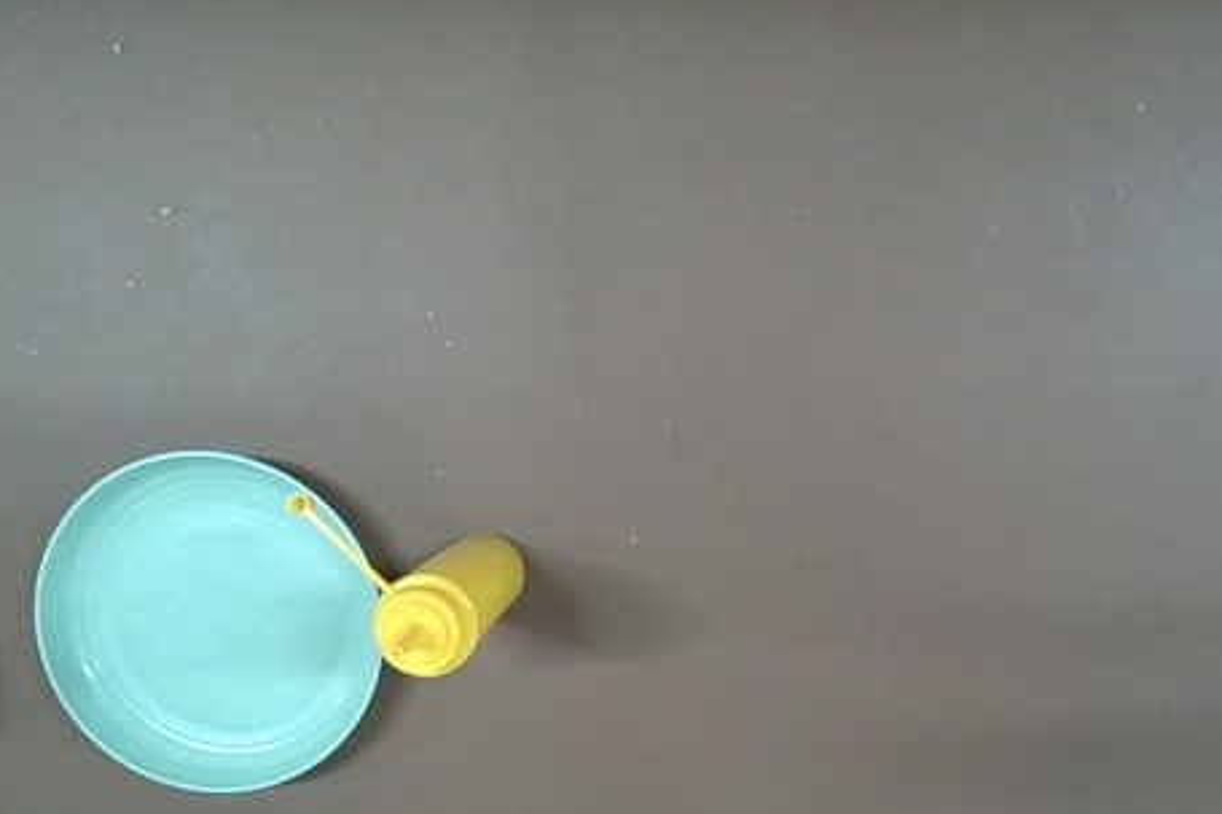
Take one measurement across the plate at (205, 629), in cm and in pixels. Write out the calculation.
Actual span: about 19.6 cm
Opposite edges: (208, 452), (208, 791)
Apparent span = 791 - 452 = 339 px
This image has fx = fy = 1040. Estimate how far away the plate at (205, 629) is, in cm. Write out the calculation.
Distance from the camera = focal length * actual span / apparent span = 1040 * 19.6 / 339 = 60.1 cm
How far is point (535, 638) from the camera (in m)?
0.612
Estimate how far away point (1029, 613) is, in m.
0.614
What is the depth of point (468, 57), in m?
0.566
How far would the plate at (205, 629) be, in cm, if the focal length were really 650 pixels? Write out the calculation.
Distance from the camera = focal length * actual span / apparent span = 650 * 19.6 / 339 = 37.6 cm
